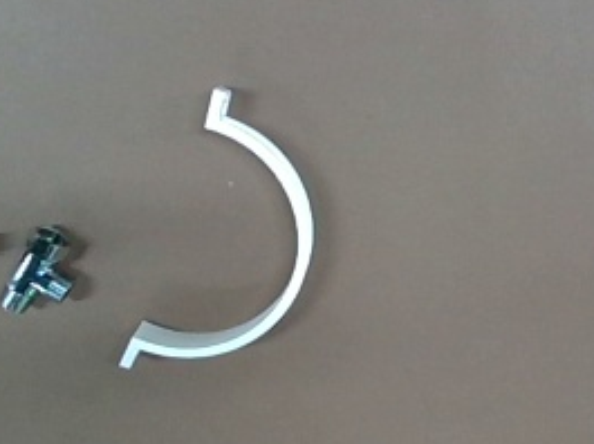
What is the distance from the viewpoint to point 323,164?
562 millimetres

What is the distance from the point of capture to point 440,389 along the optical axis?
0.587 metres

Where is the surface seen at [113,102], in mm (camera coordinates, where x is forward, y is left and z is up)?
(568, 115, 77)

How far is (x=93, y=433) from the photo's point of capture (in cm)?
62.0

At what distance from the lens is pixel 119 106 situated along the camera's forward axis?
1.863 feet

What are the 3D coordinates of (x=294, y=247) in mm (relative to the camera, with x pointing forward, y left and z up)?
(575, 0, -16)

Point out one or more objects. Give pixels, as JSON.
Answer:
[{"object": "white half-ring", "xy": [303, 234]}]

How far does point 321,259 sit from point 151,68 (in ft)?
0.536

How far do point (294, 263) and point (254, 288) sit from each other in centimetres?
3.2

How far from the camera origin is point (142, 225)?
0.583 m

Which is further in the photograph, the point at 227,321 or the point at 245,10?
the point at 227,321

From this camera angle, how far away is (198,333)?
0.595 meters

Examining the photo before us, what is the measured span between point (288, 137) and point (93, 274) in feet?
0.520

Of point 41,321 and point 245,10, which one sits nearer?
point 245,10

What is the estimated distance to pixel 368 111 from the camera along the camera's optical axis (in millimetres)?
551

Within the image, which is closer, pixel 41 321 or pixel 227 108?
pixel 227 108

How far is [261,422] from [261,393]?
2.1cm

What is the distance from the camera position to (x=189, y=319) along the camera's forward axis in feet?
1.951
